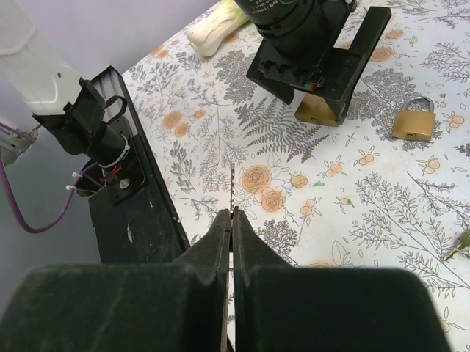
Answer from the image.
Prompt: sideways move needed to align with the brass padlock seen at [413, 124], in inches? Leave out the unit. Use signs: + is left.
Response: -7.5

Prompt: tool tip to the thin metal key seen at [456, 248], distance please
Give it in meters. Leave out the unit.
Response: 0.219

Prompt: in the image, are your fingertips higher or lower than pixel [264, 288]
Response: higher

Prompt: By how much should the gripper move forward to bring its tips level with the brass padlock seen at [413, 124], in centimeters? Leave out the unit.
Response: 15.9

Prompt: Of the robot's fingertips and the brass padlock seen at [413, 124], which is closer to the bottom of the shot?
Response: the robot's fingertips

